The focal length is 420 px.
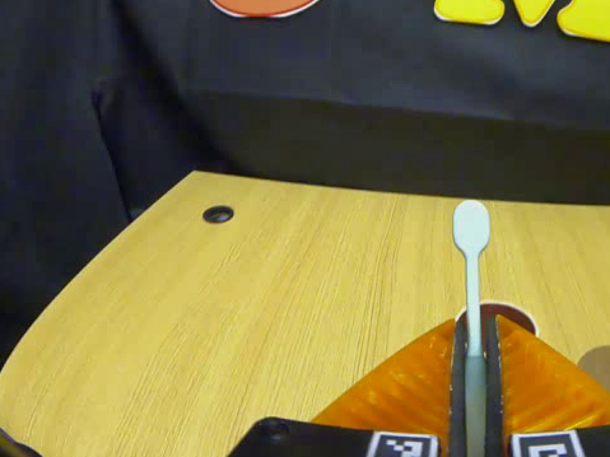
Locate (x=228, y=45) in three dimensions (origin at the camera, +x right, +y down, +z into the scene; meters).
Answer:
(-0.161, -0.341, 0.648)

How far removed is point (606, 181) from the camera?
0.56 meters

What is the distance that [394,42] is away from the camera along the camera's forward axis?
22.21 inches

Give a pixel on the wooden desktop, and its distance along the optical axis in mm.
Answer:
(229, 329), 458 mm

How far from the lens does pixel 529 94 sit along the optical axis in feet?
1.73

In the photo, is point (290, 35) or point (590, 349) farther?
point (290, 35)

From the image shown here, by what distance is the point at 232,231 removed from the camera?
639 millimetres

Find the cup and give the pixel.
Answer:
(510, 311)

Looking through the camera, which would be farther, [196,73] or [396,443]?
[196,73]

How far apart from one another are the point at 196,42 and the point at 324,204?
1.318ft

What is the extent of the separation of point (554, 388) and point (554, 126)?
606 millimetres

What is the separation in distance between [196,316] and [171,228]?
21.9 centimetres

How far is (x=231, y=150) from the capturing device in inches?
30.30

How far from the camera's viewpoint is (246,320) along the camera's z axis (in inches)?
18.46

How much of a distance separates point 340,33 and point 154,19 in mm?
368

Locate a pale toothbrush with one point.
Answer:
(470,259)

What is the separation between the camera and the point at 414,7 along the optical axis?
52.7 centimetres

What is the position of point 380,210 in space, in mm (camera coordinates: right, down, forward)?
(125, -34, 668)

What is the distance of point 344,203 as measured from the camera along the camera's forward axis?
70.0cm

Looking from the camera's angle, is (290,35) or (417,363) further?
(290,35)
